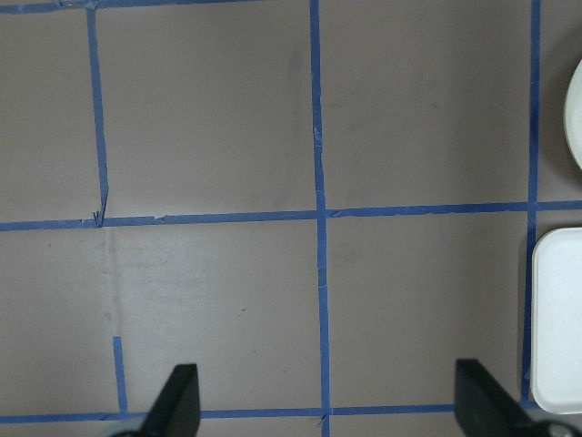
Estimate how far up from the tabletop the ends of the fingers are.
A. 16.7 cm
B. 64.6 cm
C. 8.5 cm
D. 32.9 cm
D. 32.9 cm
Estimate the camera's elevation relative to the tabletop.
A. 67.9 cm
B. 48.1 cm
B. 48.1 cm
